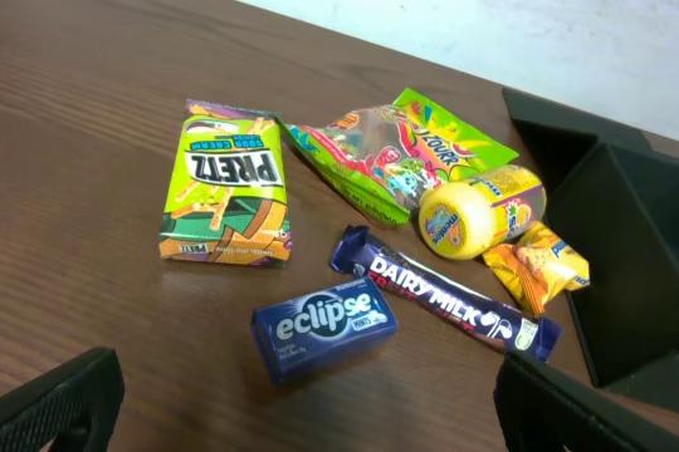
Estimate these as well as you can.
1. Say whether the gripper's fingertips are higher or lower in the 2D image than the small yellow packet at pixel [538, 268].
lower
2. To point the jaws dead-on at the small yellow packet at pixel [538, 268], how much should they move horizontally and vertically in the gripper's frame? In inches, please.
6.2 in right and 2.9 in down
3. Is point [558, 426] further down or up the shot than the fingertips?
down
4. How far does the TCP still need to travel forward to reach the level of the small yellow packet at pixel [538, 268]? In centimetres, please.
16.5 cm
